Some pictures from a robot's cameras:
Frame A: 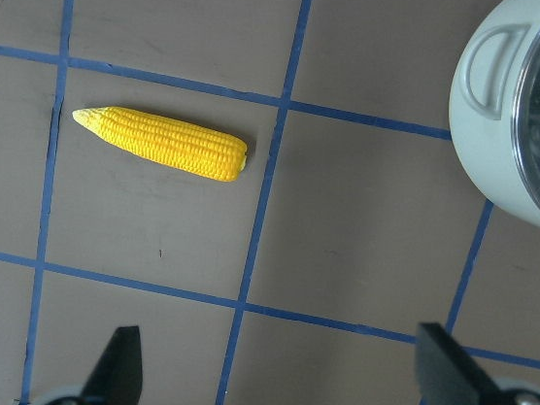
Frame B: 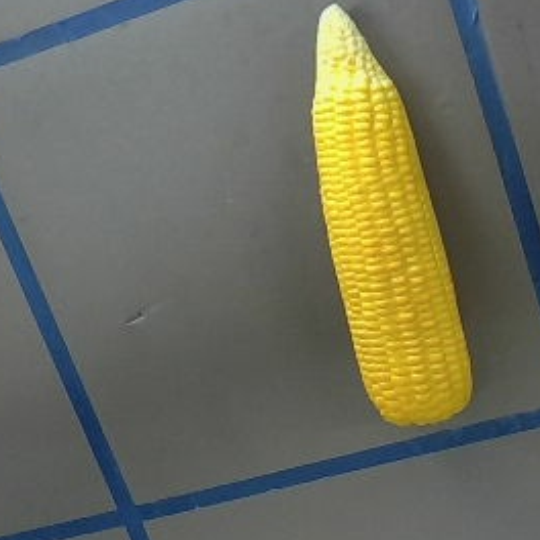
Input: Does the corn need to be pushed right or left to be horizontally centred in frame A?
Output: right
